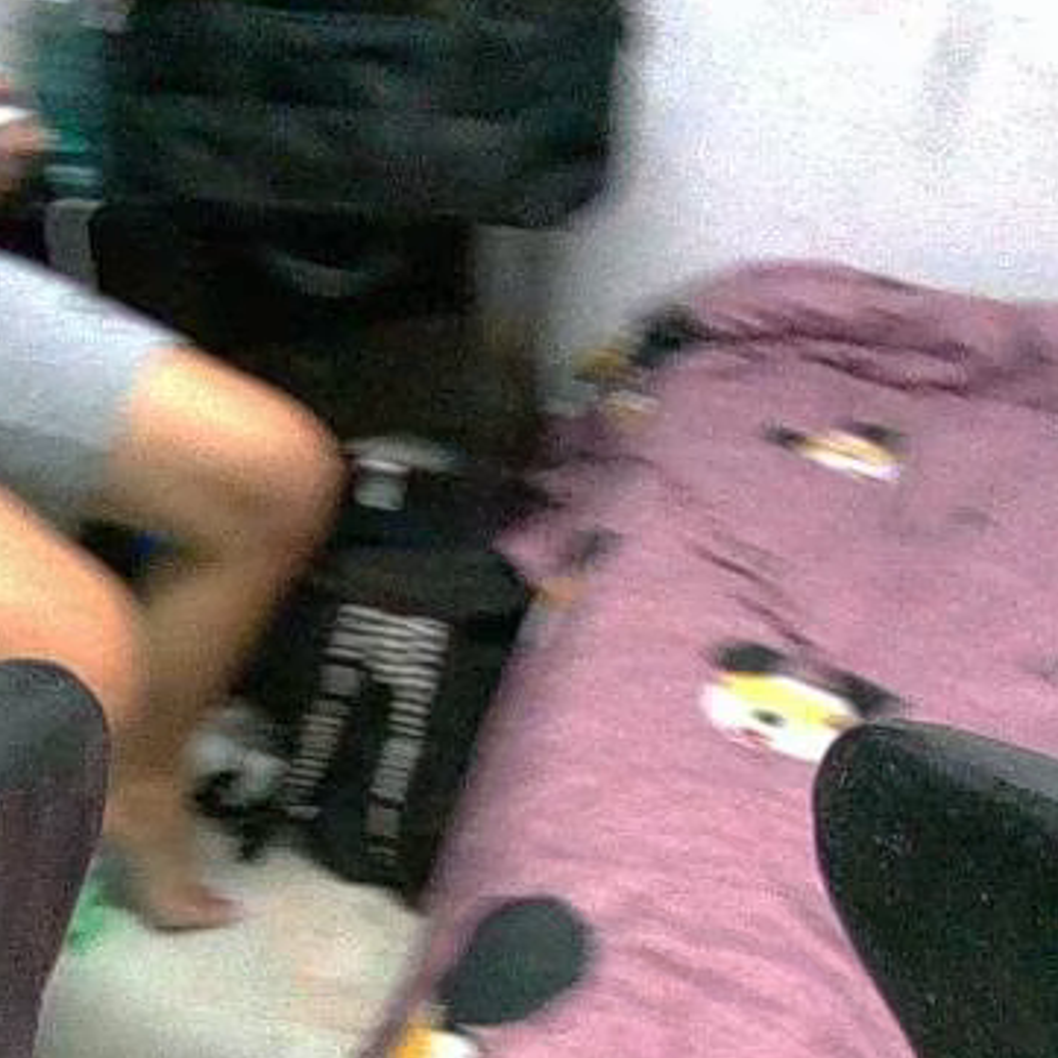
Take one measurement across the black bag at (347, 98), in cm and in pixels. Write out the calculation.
Physical span ~ 43.6 cm
Endpoints: (112, 98), (611, 98)
Span in the image = 611 - 112 = 499 px
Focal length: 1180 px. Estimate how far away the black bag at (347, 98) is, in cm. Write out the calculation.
Distance = focal length * physical span / span in the image = 1180 * 43.6 / 499 = 103.1 cm
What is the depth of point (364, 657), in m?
1.178
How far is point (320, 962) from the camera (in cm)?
113.6
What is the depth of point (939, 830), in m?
0.084
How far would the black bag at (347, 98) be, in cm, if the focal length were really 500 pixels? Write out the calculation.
Distance = focal length * physical span / span in the image = 500 * 43.6 / 499 = 43.7 cm
